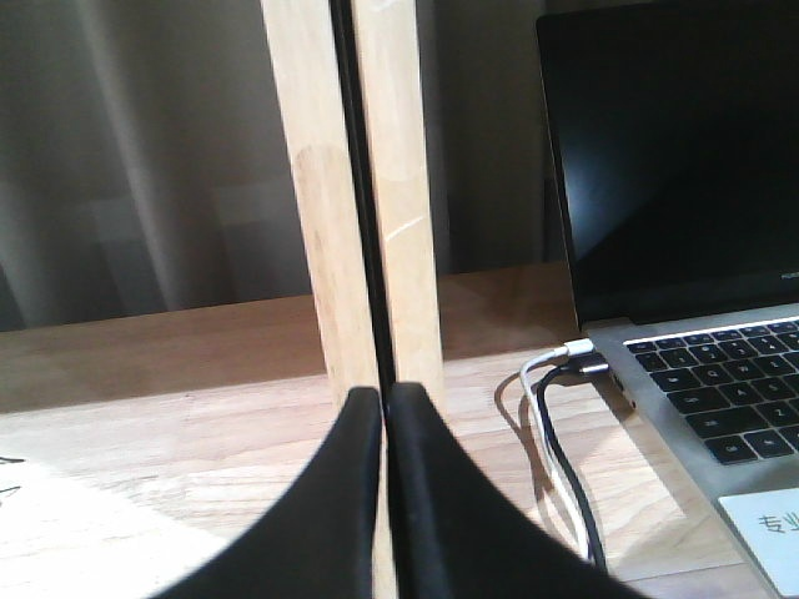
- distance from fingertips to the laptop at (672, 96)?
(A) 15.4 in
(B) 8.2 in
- A
